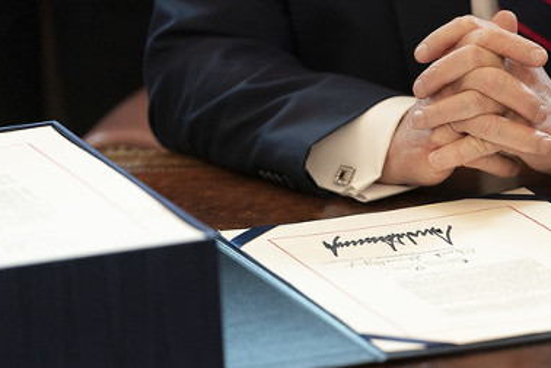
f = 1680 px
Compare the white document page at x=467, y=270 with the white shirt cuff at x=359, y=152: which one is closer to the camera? The closer one is the white document page.
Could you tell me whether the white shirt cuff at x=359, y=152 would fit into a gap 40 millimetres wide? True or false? False.
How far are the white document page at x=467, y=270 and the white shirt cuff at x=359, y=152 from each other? That's roughly 0.326 metres.
